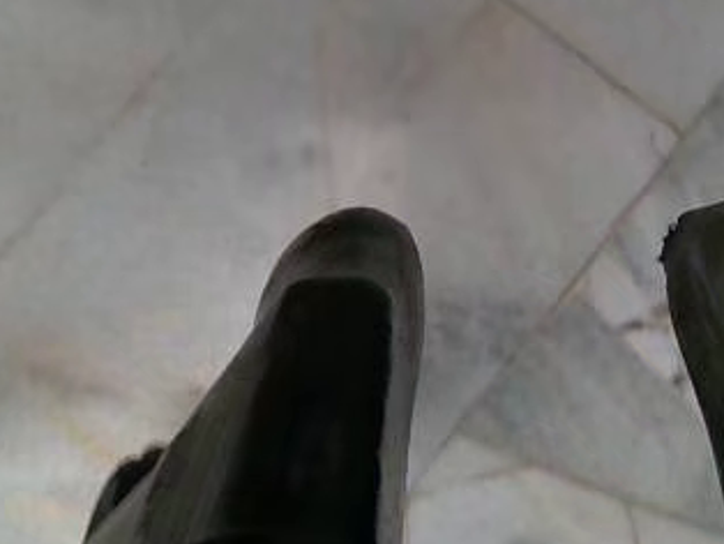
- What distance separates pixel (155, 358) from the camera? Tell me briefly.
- Roughly 26.2 in from the viewpoint.
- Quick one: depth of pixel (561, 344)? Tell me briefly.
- About 25.7 in from the camera.
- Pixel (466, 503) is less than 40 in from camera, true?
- yes
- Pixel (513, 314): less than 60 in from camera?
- yes
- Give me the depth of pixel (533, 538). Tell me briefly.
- Close to 26.2 in.
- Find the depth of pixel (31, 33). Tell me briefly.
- It's roughly 25.8 in from the lens.
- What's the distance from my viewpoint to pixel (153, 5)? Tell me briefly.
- Its depth is about 25.6 in.
